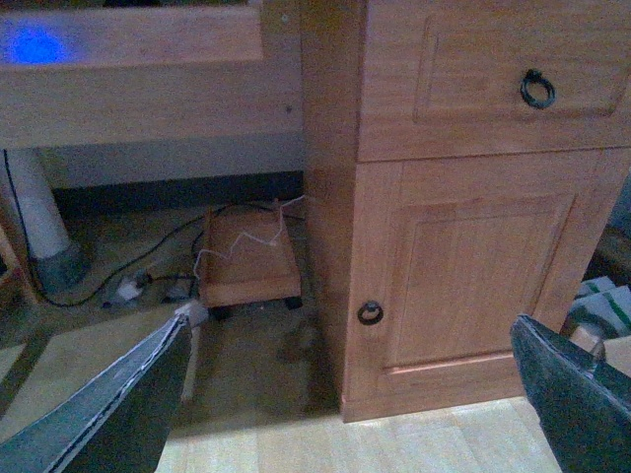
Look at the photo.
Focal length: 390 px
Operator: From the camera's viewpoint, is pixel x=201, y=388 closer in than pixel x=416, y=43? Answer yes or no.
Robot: No.
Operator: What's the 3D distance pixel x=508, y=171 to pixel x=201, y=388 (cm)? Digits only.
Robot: 74.7
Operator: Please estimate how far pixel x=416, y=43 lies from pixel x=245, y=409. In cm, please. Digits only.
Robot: 73.9
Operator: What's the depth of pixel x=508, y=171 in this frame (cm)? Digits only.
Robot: 51.7
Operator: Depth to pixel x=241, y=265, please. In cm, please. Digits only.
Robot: 110.5
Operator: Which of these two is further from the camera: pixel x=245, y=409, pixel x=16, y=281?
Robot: pixel x=16, y=281
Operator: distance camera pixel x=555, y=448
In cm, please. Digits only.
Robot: 8.6
